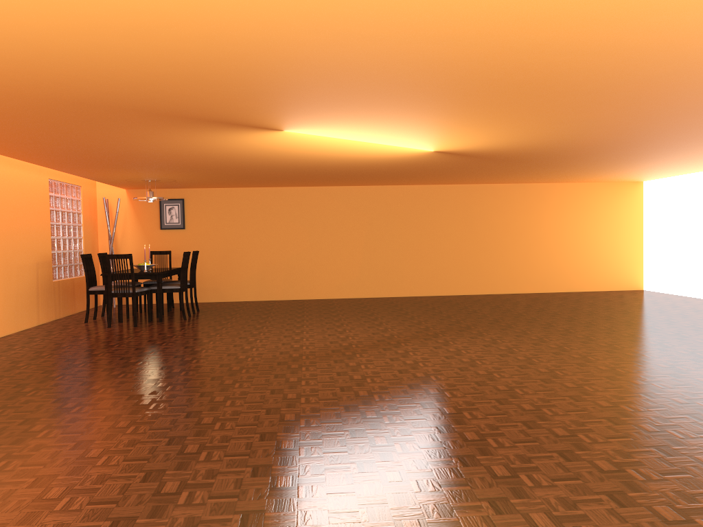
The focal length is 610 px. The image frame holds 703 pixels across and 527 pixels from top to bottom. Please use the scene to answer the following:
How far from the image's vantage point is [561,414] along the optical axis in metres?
3.10

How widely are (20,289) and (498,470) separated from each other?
19.3 feet

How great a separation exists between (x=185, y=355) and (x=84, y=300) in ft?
13.8

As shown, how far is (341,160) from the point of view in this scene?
246 inches

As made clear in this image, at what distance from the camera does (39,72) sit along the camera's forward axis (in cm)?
281

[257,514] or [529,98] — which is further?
[529,98]

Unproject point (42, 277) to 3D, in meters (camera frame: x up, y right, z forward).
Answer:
(-0.16, -3.60, 7.09)

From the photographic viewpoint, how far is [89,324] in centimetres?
696

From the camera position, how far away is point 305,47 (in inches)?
99.5

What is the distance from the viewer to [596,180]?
9.26m

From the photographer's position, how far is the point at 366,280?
30.7ft

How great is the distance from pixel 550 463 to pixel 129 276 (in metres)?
5.65

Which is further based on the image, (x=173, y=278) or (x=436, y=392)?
(x=173, y=278)

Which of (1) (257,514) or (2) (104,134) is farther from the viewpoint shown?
(2) (104,134)

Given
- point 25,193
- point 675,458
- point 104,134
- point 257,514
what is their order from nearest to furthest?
point 257,514, point 675,458, point 104,134, point 25,193

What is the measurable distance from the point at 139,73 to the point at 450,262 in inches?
279

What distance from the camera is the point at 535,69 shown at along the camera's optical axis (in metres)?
2.95

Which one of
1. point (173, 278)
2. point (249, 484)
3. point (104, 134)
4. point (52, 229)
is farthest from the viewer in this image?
point (173, 278)

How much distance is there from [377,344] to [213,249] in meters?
4.65

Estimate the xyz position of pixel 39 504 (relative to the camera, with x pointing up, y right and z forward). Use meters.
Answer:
(-0.85, -1.10, 2.15)

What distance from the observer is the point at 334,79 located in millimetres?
3058

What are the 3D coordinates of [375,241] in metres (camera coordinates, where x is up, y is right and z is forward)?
(0.34, 0.36, 9.33)

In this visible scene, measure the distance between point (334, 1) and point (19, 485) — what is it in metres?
2.13
